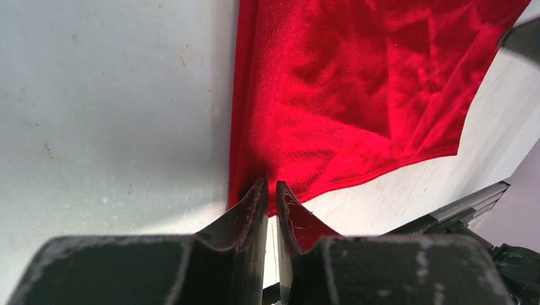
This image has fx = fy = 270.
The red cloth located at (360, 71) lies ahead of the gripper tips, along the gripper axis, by 48 millimetres.
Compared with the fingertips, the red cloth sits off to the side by 51 millimetres to the right.
